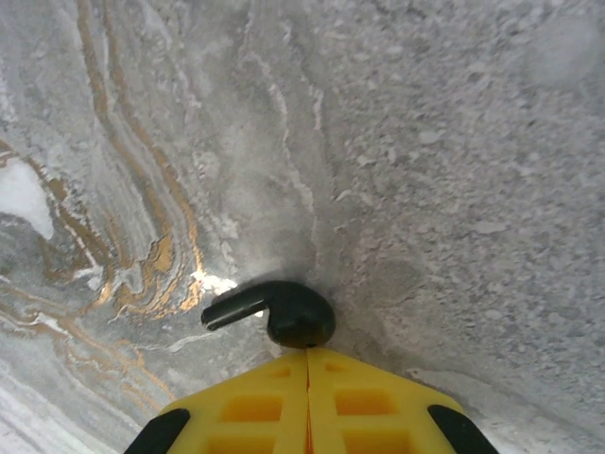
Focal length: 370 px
How far from the camera would you say point <289, 153> is?
1. 8.0 centimetres
2. 2.1 centimetres
3. 1.1 centimetres
4. 4.1 centimetres

1

Could you estimate how far point <403, 82> is from the camera?
1. 4.3 centimetres
2. 2.5 centimetres
3. 7.3 centimetres

3

Given point <152, 35> and point <173, 394>, return the one closer to the camera.
1. point <152, 35>
2. point <173, 394>

1

